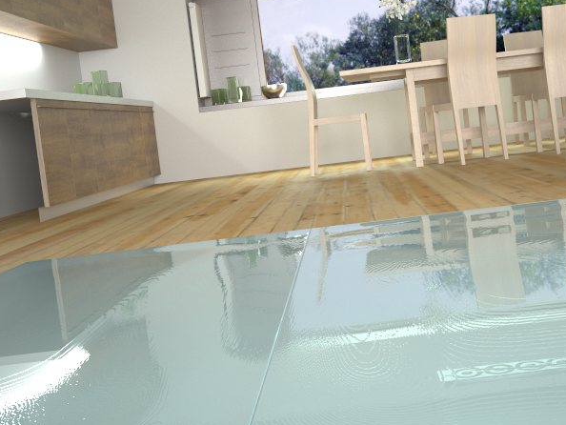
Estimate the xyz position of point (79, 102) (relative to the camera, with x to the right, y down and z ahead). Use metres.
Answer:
(-1.42, -0.78, 6.05)

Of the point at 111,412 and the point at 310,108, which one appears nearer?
the point at 111,412

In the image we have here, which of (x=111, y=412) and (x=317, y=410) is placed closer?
(x=317, y=410)

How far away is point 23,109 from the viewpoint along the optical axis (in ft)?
20.3

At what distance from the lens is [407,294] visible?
187cm

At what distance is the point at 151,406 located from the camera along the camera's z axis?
134 centimetres

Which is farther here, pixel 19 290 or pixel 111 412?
pixel 19 290

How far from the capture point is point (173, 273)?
8.60ft

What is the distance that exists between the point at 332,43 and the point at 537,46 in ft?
6.91

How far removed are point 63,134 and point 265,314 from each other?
13.4ft

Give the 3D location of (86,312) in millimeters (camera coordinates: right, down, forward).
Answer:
(-487, 246, 2179)

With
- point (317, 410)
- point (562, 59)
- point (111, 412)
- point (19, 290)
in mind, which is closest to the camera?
point (317, 410)

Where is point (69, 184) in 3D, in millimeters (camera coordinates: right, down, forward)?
(-1389, -189, 5661)

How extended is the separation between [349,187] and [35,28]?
2.87 meters

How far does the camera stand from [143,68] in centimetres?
824

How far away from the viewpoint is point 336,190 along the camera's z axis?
4.96 m

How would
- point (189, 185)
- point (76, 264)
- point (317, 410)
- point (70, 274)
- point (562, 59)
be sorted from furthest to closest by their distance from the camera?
point (189, 185), point (562, 59), point (76, 264), point (70, 274), point (317, 410)

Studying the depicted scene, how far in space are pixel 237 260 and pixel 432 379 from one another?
1485mm

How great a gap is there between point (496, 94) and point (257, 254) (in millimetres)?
3536

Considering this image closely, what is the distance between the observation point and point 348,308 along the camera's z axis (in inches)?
71.7

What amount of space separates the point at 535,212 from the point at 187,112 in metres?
5.73

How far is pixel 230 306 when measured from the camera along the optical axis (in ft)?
6.59

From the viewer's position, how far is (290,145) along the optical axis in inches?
323
